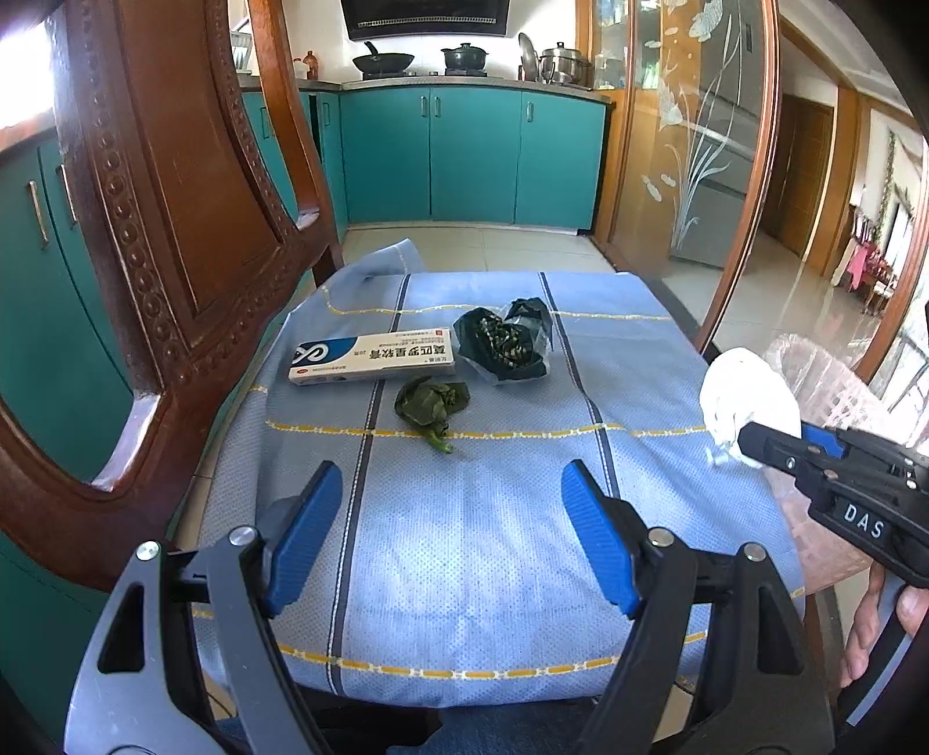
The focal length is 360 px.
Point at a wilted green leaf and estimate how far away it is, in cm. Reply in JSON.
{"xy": [433, 403], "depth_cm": 24.7}
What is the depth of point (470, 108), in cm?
130.0
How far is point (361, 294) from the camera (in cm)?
38.9
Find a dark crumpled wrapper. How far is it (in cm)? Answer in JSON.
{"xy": [504, 340], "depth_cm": 26.0}
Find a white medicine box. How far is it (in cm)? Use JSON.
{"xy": [372, 356], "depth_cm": 27.6}
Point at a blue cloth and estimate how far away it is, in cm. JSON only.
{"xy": [465, 552], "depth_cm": 18.1}
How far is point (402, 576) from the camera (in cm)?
17.1
